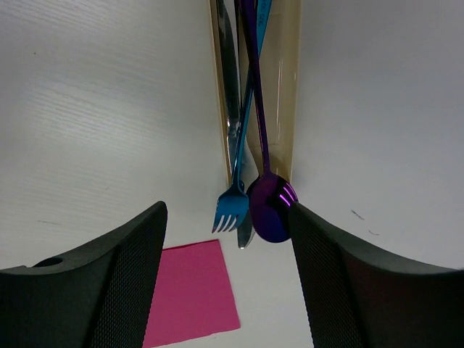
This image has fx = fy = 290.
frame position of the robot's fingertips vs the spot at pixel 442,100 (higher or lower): lower
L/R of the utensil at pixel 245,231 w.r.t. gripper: right
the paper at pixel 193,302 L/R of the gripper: left
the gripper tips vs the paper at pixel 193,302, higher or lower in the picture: higher
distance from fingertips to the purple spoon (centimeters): 6
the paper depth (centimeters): 34
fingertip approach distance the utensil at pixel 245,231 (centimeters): 3
